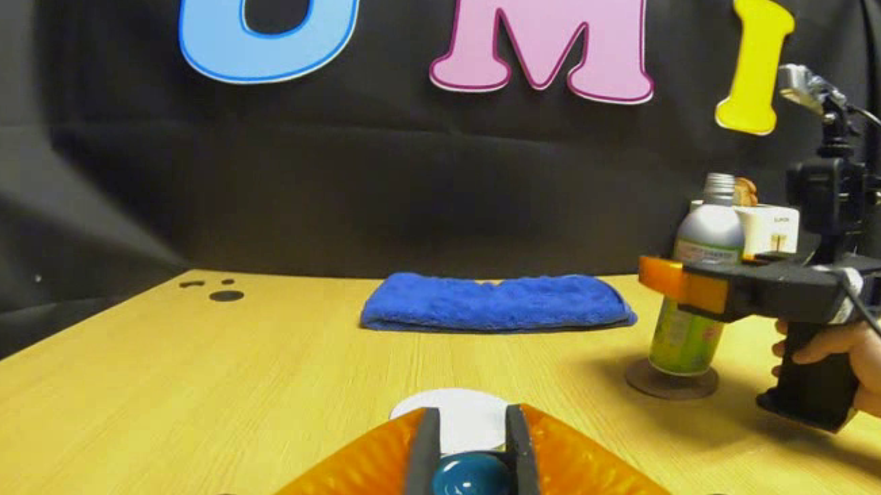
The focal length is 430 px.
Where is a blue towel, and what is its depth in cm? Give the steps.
Pixel: (417, 302)
Opposite edges: (367, 302), (627, 304)
Span in the image = sqrt((627 - 367)^2 + (304 - 302)^2) = 260 px
Physical span ≈ 34.1 cm
Distance = focal length * physical span / span in the image = 430 * 34.1 / 260 = 56.4 cm
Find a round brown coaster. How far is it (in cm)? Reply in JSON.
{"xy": [646, 376], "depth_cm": 36.1}
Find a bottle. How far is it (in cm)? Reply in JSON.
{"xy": [712, 234], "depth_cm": 28.9}
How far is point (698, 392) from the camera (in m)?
0.320
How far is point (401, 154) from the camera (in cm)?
62.9
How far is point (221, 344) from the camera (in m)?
0.395
